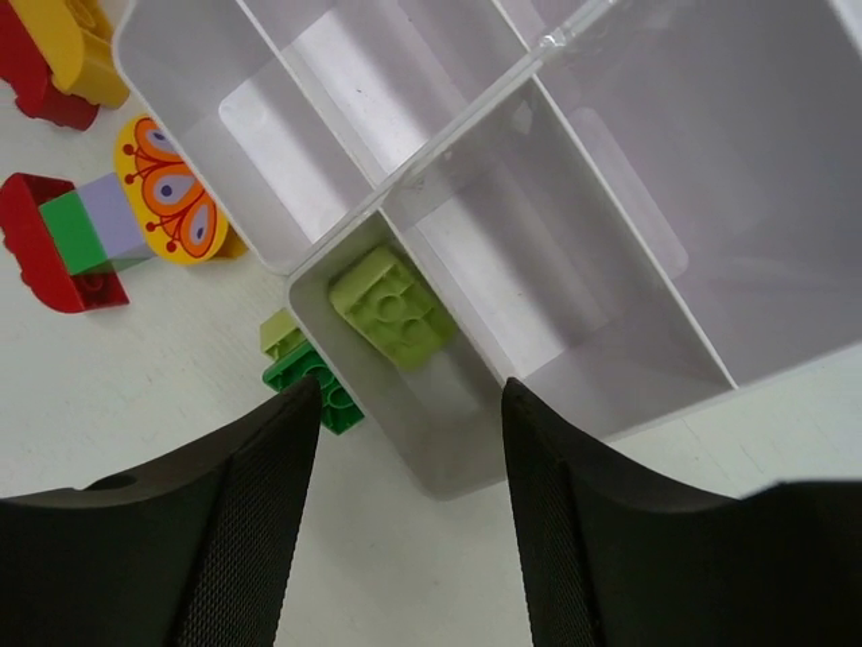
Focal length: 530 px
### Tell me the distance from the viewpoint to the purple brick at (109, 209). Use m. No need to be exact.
About 0.22 meters from the camera.

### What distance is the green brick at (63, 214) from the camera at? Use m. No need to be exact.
Somewhere near 0.22 meters.

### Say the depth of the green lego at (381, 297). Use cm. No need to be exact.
The depth is 22 centimeters.

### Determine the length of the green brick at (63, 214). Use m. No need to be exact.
It measures roughly 0.03 meters.

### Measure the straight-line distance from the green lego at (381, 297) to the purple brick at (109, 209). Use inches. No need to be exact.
Just about 5 inches.

